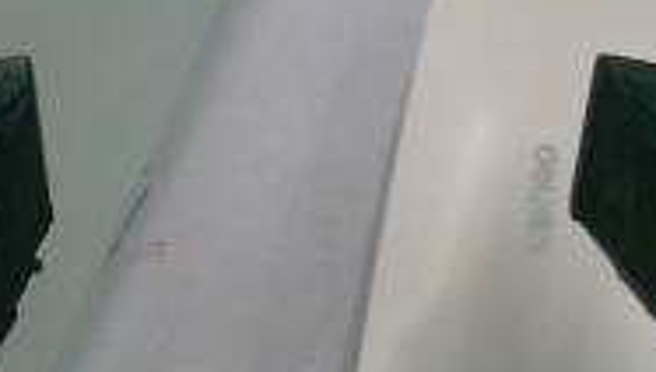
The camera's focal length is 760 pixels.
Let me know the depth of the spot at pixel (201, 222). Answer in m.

0.201 m

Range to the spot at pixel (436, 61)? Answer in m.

0.186 m

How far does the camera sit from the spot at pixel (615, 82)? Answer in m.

0.081 m

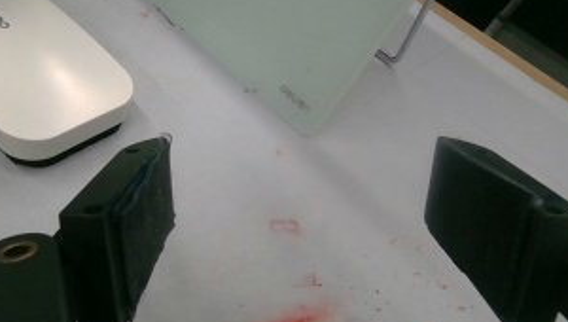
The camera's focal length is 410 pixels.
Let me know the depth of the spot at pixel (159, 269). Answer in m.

0.156 m

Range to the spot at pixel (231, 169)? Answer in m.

0.200 m

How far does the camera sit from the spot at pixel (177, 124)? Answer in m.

0.207 m

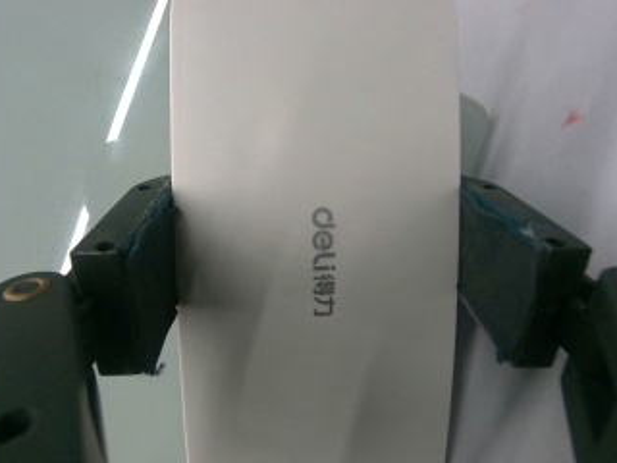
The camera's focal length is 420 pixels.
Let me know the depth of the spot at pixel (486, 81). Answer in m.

0.131 m

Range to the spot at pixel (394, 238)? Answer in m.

0.086 m

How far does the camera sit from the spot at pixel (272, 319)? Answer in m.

0.087 m

